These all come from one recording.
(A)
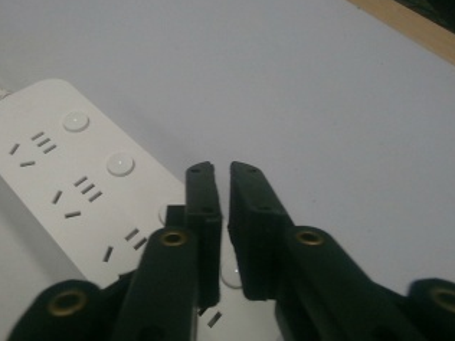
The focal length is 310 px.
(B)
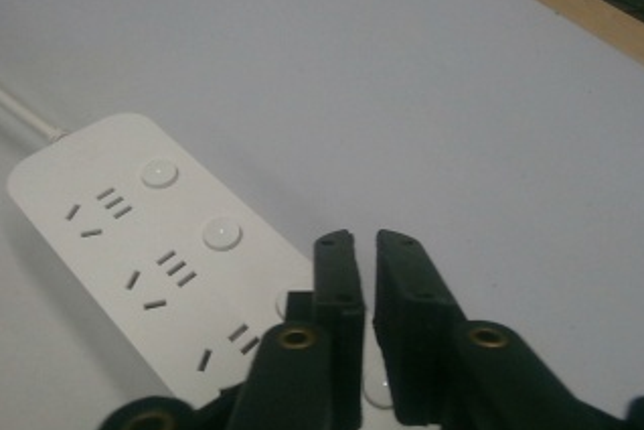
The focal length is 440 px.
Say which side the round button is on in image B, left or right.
left

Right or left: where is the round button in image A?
left

